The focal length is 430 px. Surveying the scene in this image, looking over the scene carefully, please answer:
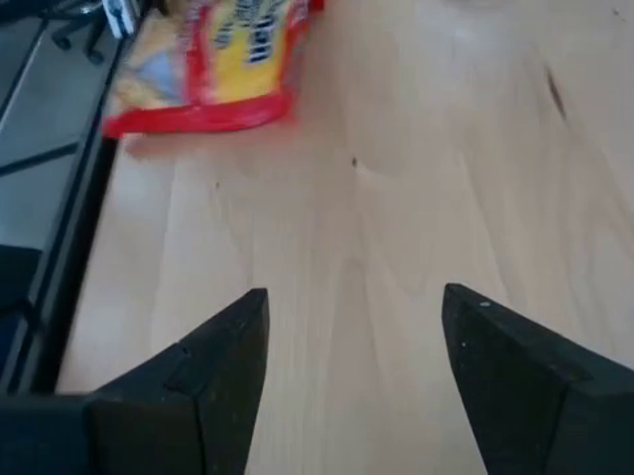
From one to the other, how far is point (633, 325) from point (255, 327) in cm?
11.3

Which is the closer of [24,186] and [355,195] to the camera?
[355,195]

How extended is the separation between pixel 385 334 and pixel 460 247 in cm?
4.2

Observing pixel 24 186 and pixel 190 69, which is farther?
pixel 24 186

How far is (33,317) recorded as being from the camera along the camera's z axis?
199 millimetres

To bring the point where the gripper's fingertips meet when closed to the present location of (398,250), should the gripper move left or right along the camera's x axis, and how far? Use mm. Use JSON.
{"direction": "right", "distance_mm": 21}

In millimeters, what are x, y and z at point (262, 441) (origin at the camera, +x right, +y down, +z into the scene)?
(-18, 68, 142)

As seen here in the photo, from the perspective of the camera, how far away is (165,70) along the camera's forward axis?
0.751 feet

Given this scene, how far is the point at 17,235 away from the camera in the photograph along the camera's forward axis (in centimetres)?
151.9

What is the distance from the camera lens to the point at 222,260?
18.7 cm

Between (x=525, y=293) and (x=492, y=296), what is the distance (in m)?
0.010

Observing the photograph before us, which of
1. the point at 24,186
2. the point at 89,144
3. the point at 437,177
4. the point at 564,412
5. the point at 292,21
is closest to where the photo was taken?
the point at 564,412

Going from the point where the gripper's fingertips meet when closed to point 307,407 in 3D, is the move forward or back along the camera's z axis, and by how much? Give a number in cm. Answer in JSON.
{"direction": "forward", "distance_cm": 3.4}

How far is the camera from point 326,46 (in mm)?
240

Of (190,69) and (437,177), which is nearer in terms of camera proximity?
(437,177)

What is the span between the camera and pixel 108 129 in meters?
0.251

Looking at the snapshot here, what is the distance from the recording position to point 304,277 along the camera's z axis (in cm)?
16.9

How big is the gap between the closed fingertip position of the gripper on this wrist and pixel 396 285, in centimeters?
5.0

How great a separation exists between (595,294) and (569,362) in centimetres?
8.3

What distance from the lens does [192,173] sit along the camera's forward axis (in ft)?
0.728

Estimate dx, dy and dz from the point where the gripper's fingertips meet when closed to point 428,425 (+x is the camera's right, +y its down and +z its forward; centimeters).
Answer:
(2.4, 3.8, 2.0)

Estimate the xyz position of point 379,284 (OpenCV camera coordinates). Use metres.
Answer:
(0.023, 0.017, 0.158)

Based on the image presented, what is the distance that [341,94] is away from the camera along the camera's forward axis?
0.216 m

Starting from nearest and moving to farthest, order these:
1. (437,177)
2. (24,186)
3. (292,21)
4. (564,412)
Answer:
(564,412), (437,177), (292,21), (24,186)

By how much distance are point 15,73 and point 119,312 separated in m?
2.699

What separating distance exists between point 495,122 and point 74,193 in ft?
0.726

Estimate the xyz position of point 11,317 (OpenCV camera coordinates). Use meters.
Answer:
(-0.143, 0.037, 0.197)
